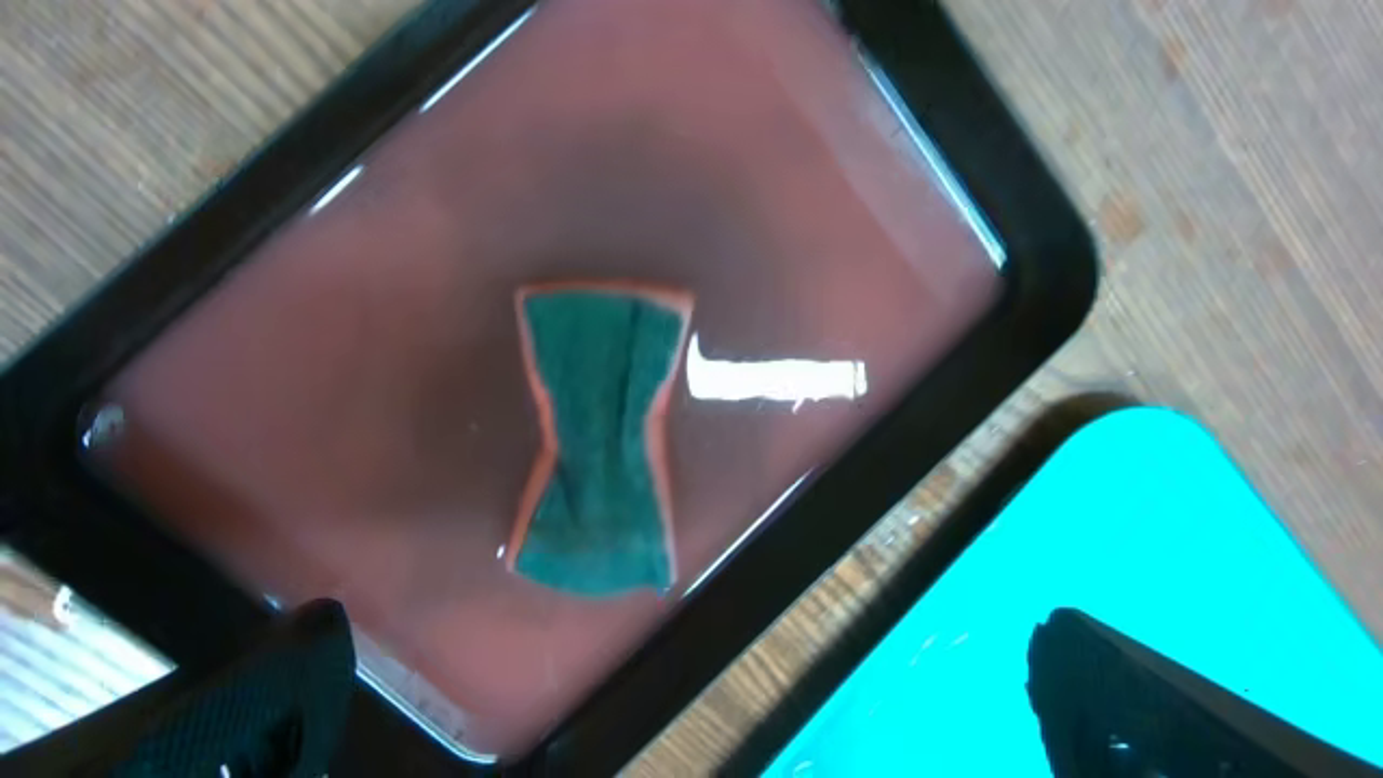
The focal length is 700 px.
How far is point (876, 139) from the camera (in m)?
0.233
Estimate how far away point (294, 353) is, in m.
0.205
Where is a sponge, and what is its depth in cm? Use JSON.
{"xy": [601, 331], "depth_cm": 19.6}
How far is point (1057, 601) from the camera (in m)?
0.283
